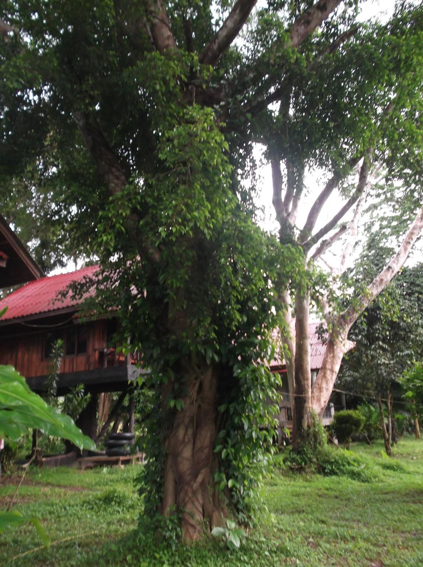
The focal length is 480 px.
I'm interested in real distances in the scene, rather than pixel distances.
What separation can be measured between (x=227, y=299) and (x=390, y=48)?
4213mm

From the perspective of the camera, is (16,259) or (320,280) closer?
(320,280)

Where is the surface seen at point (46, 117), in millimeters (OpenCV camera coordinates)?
(-2505, -2524, 7312)

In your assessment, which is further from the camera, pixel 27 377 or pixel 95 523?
pixel 27 377

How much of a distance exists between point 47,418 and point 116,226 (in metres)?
4.29

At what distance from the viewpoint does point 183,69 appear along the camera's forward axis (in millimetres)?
5984

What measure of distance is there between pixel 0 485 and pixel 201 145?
28.1 feet

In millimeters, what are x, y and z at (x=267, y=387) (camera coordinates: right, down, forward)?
(644, 1193, 5500)

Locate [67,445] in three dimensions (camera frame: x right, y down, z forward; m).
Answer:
(-4.55, 5.10, 15.16)

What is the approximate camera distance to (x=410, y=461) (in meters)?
12.5

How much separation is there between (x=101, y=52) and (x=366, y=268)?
11129 mm

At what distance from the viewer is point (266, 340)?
5.57m

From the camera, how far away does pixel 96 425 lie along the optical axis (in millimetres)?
16047

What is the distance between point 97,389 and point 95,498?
788 centimetres

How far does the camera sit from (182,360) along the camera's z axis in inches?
217

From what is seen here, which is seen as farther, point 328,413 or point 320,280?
point 328,413

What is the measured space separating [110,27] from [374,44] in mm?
3596

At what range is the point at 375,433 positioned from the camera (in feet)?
59.1

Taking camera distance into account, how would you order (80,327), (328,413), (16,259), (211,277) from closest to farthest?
(211,277) → (16,259) → (80,327) → (328,413)

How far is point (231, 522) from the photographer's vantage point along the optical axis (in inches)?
196

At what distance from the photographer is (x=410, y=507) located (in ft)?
23.0

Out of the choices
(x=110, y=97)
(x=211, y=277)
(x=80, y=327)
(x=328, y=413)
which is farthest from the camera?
(x=328, y=413)

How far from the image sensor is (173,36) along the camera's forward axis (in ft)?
23.7
